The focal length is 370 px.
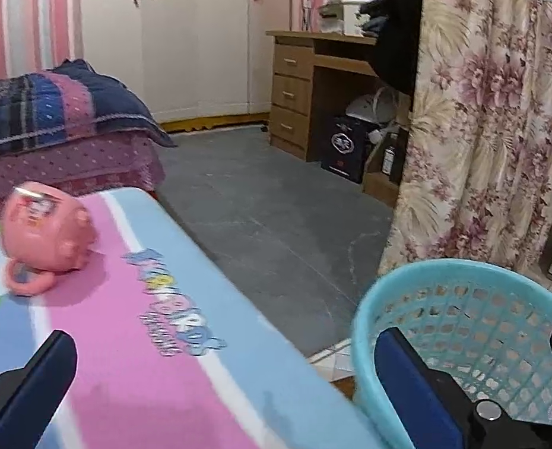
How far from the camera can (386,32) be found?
1.30 meters

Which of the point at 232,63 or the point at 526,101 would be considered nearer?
the point at 526,101

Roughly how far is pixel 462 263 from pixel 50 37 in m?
2.98

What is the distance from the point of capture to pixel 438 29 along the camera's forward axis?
59.1cm

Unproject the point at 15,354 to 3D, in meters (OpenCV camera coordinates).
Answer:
(-0.187, 0.096, 0.206)

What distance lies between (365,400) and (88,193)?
1.00 meters

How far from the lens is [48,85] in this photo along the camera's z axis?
3.636ft

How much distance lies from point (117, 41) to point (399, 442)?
8.044ft

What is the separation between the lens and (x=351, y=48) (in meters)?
1.68

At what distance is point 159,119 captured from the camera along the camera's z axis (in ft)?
7.81

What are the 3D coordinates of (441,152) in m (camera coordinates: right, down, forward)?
(0.338, -0.144, 0.679)

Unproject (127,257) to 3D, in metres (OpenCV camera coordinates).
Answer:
(-0.137, 0.030, 0.319)

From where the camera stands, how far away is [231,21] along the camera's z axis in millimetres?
2352

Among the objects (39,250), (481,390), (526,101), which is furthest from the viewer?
(526,101)

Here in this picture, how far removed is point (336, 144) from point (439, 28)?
1347 millimetres

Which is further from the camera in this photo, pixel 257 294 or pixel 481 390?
pixel 257 294

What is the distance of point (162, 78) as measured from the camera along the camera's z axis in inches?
89.23

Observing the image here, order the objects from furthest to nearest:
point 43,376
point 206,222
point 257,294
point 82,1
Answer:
1. point 82,1
2. point 206,222
3. point 257,294
4. point 43,376

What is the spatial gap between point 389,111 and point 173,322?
1720 mm

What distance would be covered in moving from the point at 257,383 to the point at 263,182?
1603 millimetres

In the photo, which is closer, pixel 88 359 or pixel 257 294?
pixel 88 359

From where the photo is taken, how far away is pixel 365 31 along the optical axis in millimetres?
1485

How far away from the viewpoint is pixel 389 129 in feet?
5.50
